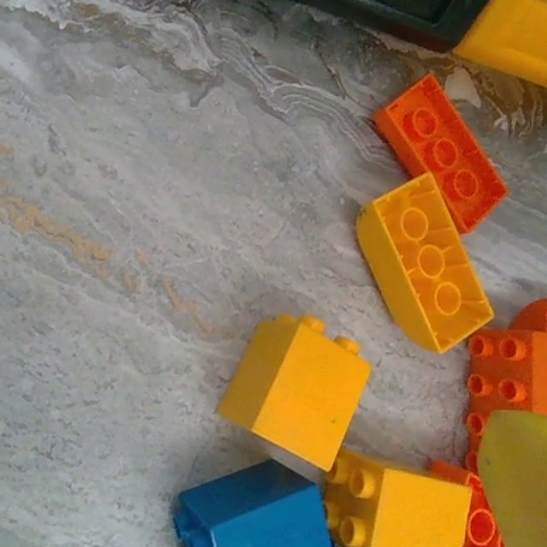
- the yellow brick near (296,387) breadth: 0.04 m.
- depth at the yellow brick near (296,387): 0.18 m.
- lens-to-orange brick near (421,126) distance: 0.24 m.
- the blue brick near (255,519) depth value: 0.17 m.
